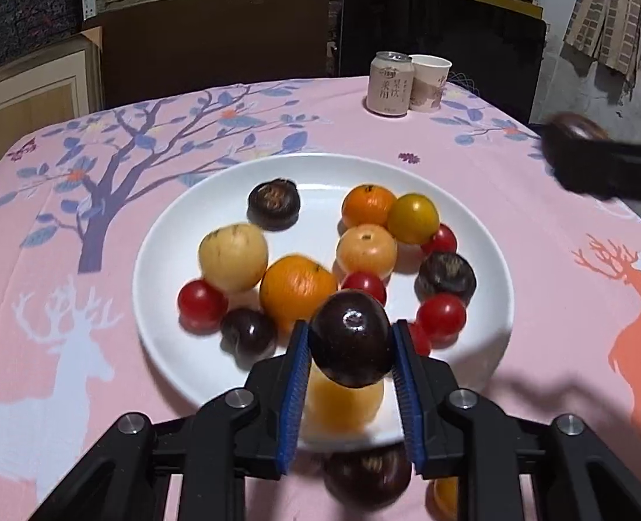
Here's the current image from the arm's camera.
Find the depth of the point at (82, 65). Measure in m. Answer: roughly 0.89 m
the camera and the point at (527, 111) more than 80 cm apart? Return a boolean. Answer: true
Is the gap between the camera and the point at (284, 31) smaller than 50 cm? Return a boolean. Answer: false
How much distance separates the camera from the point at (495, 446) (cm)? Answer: roughly 6 cm
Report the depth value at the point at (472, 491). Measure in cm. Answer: roughly 5 cm
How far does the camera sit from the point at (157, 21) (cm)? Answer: roughly 94 cm
